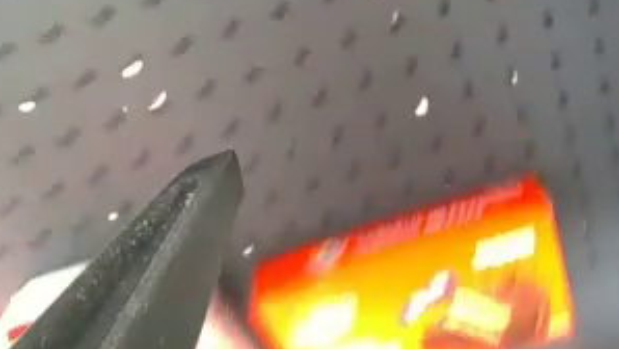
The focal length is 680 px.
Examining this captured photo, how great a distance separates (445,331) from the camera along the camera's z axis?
0.406m

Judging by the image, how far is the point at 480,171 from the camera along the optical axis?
39.3 cm

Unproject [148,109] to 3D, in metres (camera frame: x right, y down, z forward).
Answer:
(-0.076, -0.031, 0.362)

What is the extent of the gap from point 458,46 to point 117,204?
0.647 feet

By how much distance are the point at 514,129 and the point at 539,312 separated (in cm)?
11.5

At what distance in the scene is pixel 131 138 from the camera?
37.0 cm

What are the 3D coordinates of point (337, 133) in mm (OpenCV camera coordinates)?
(17, -21, 378)

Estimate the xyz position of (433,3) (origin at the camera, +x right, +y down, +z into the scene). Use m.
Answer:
(0.061, -0.084, 0.339)

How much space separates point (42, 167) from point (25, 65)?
54 mm

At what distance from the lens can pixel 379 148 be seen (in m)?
0.382

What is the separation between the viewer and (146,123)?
366 millimetres

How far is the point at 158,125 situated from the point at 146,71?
0.029m

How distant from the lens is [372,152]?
15.10 inches

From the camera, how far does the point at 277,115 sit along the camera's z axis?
14.50 inches

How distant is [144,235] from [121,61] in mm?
262

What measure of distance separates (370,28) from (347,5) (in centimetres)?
1.6

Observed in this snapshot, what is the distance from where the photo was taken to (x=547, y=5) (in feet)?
1.114

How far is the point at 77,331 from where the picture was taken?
0.286 feet
